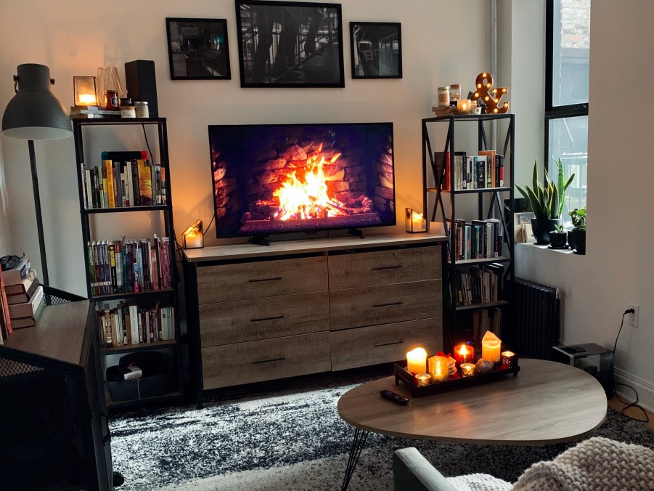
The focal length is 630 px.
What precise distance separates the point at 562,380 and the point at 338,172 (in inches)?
75.1

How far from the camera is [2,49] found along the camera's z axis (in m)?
3.38

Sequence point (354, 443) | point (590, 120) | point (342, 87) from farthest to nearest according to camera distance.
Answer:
point (342, 87)
point (590, 120)
point (354, 443)

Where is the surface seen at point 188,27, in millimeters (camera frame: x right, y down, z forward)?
(-777, -1229, 3602)

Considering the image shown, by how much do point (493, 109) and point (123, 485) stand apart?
2.85 m

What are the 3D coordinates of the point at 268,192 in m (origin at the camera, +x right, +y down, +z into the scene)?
(-0.34, -0.31, 3.73)

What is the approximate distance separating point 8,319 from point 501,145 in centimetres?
318

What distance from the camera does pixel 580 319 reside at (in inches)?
138

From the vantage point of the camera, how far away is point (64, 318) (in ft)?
7.05

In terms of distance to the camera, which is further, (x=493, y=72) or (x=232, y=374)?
(x=493, y=72)

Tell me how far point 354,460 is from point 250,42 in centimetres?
245

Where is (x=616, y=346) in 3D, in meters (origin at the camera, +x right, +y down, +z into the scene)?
(1.55, 0.54, 3.25)

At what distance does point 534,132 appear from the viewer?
408cm

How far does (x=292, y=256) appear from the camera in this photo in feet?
11.4

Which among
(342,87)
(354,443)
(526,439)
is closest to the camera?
(526,439)

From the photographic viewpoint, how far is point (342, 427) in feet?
9.94

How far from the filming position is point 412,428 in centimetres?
208

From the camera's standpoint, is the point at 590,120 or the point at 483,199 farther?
the point at 483,199

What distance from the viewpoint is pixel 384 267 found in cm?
361

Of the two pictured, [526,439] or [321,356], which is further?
[321,356]

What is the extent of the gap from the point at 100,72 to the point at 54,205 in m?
0.77

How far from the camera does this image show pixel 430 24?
4.02m

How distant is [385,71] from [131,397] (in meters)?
2.43
